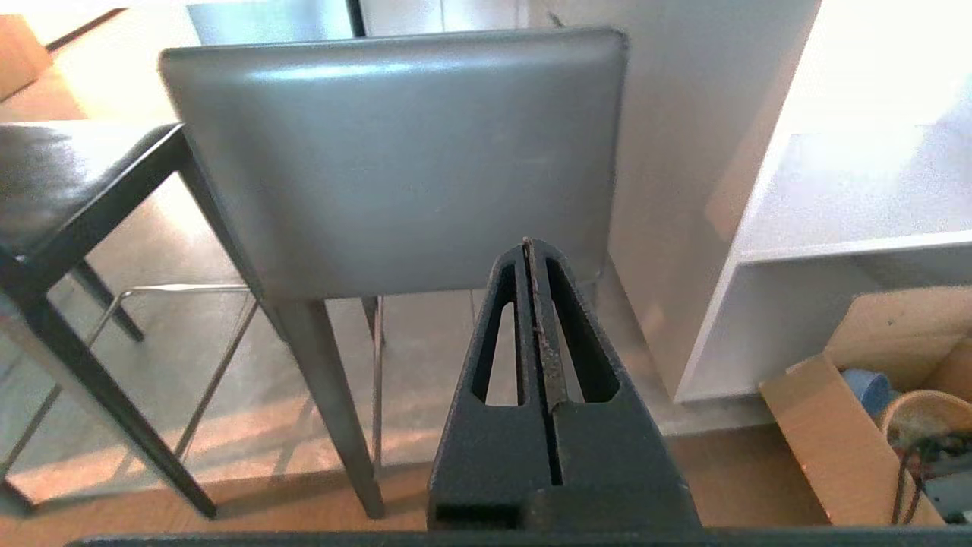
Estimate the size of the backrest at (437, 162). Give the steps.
Actual span ≈ 35.8 cm
Opposite edges: (206, 175), (614, 153)
Span in the image = √((614 − 206)² + (175 − 153)²) = 409 px
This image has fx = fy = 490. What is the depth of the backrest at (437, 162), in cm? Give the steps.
Distance = focal length × actual span / span in the image = 490 × 35.8 / 409 = 42.9 cm
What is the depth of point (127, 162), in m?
0.693
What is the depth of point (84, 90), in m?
2.427
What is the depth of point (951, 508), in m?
0.670
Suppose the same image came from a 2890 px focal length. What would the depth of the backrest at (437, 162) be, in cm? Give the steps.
Distance = focal length × actual span / span in the image = 2890 × 35.8 / 409 = 253.0 cm
